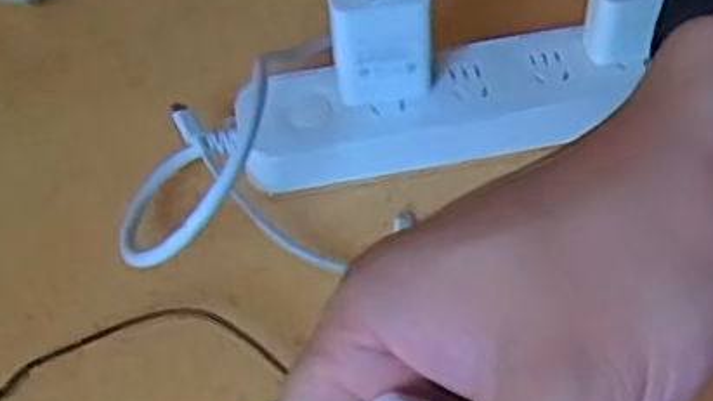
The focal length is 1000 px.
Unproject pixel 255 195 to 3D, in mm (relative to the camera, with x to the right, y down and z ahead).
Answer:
(-50, -3, 503)

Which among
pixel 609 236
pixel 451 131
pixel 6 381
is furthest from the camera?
pixel 451 131

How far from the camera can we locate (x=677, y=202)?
0.645ft

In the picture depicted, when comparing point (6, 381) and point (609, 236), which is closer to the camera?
point (609, 236)

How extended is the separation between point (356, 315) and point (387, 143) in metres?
0.273

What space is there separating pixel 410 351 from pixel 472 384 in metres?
0.015

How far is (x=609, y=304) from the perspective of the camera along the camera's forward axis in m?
0.194

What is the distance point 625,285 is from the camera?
194 millimetres

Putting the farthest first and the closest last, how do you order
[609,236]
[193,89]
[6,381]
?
[193,89] > [6,381] > [609,236]

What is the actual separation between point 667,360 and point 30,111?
439mm

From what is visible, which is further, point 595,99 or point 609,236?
point 595,99

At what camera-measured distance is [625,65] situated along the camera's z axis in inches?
19.18

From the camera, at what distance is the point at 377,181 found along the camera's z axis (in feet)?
1.652

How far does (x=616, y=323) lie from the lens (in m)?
0.193

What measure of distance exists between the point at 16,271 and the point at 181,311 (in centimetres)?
9.0

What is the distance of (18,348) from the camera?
1.496 feet

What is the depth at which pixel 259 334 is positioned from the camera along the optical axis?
0.462 meters

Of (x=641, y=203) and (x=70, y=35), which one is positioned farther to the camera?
(x=70, y=35)

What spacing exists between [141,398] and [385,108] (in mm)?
178

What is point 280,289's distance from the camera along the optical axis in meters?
0.474

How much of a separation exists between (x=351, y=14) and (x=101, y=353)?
0.188m

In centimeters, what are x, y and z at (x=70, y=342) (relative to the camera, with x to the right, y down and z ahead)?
(-12.8, 6.4, 45.8)

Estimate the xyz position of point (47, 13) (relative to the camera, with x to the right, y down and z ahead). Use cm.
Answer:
(-17.9, -10.9, 59.9)
